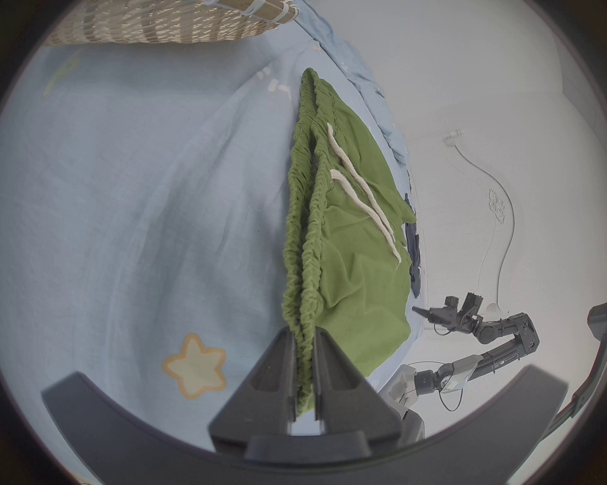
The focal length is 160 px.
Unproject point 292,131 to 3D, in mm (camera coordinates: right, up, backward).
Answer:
(-11, 111, -144)

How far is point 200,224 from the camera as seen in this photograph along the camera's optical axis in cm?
8.1

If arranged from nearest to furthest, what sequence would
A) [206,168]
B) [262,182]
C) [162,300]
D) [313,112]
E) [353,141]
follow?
[162,300], [206,168], [262,182], [313,112], [353,141]

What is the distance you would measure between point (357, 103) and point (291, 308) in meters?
0.591

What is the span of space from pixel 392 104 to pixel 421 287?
5.405 ft

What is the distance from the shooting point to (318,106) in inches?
5.70

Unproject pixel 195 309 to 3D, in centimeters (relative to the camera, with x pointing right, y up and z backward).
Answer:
(-5.6, -3.5, -7.3)

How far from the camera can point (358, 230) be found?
174 millimetres

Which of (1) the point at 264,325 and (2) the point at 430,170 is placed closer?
(1) the point at 264,325

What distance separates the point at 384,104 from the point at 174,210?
90.7cm

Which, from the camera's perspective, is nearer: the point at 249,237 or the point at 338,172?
the point at 249,237

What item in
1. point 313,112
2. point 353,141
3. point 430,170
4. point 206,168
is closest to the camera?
point 206,168

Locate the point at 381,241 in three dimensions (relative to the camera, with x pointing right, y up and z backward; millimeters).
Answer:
(108, 2, -216)

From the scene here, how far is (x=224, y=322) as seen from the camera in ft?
0.273

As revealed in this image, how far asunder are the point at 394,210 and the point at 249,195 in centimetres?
24.4

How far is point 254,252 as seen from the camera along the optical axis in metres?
0.105

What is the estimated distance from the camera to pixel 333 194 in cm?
13.8

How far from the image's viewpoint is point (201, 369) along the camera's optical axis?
0.066 meters

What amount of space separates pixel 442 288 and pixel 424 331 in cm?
26.1

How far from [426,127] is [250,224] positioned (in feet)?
5.794

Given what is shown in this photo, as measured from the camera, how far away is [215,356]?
74mm

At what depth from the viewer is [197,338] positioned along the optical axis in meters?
0.070
